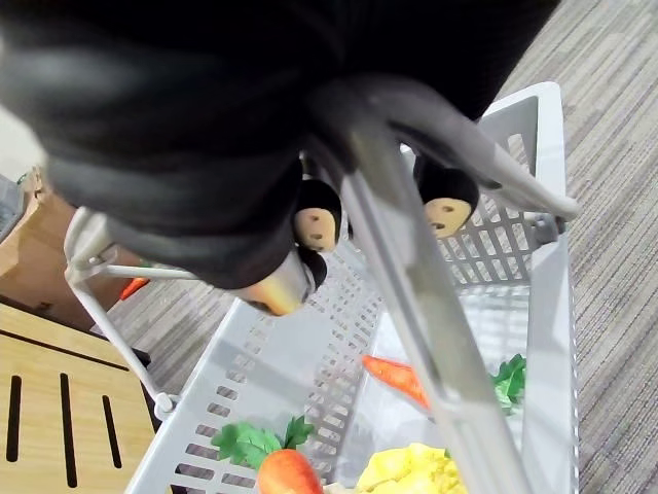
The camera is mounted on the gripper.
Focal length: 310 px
[request] Check if the spot at pixel 479,178 is closer to camera than the pale plastic lattice basket at 258,381. Reply YES or NO.
[reply] YES
[request] How far apart are the pale plastic lattice basket at 258,381 and the spot at pixel 432,334 in real space, point to point? (in m)
[reply] ~0.249 m
[request] how far is the spot at pixel 223,422 from the spot at pixel 479,178 in real life
(in m)
[reply] ~0.265 m
